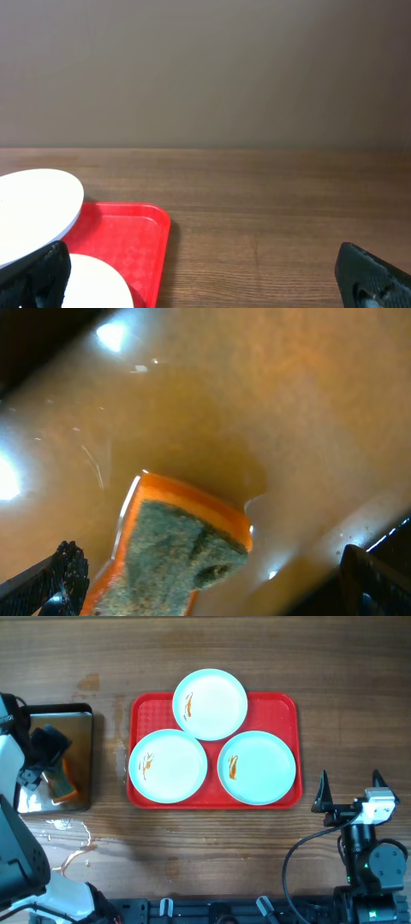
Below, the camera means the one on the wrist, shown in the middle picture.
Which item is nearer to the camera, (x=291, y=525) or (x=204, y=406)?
(x=204, y=406)

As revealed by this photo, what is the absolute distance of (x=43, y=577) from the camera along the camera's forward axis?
74 mm

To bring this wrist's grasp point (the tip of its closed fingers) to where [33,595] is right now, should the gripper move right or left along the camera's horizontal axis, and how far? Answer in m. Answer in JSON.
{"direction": "left", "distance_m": 0.045}

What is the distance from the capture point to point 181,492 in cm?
12.6

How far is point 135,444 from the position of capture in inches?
4.87

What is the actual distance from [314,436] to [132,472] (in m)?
0.088

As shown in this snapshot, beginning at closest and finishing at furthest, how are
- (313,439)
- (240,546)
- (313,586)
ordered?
(240,546), (313,439), (313,586)

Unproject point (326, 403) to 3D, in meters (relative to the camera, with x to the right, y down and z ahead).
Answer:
(0.058, -0.028, 0.130)

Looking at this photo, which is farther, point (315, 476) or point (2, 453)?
point (315, 476)

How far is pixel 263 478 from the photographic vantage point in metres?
0.136

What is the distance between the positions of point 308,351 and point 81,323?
9.5 cm

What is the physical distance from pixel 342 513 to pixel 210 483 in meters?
0.074

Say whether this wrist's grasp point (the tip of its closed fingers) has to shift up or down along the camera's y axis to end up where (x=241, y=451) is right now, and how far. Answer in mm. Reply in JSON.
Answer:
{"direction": "up", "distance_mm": 39}

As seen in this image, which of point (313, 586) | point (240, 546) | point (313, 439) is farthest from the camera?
point (313, 586)

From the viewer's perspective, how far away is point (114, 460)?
124mm

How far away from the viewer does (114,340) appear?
11.2cm

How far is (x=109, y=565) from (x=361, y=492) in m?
0.134

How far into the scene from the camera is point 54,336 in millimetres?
105

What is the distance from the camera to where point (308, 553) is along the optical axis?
0.491 ft

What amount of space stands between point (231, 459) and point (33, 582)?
0.088m

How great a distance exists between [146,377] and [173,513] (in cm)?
5.8

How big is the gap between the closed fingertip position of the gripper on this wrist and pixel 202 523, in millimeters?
17

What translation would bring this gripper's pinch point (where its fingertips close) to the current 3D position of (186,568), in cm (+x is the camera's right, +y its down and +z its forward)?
(-0.9, 0.9, 1.6)

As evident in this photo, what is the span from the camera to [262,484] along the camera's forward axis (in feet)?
0.447

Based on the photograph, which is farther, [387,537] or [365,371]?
[387,537]

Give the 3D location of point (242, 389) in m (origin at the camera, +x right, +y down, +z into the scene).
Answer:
(0.017, -0.032, 0.124)

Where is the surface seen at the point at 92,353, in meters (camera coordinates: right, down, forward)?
(-0.046, -0.044, 0.112)
